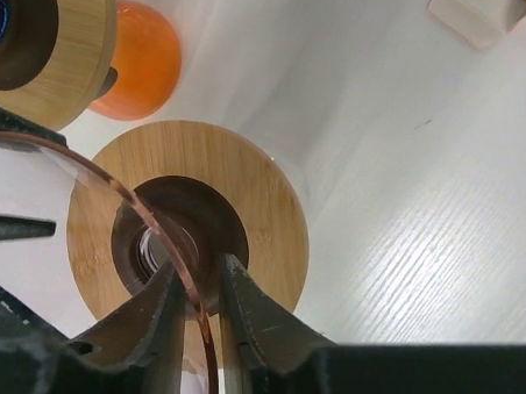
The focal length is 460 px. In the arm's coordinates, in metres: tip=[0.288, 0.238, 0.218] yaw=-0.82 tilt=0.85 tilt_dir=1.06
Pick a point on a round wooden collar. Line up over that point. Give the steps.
Round wooden collar: pixel (264, 202)
Spot straight below the gripper: (244, 237)
Offset right in the image ≈ 0.009 m
Offset up in the image ≈ 0.015 m
Image right, in the arm's axes = (cos(yaw), sin(yaw)) = (cos(-0.82), sin(-0.82)) = (0.682, -0.731)
Image up, in the arm's axes = (-sin(yaw), cos(yaw)) = (0.731, 0.682)
Move = offset right * image right + offset up * image up = 0.009 * (0.682, -0.731) + 0.015 * (0.731, 0.682) = (0.017, 0.004) m
Target = tip + move = (0.288, 0.238) + (0.017, 0.004) = (0.305, 0.242) m
Distance to move = sqrt(0.017^2 + 0.004^2) = 0.017 m
Lined up to begin with (within 0.02 m)? 0.017 < 0.02, so yes
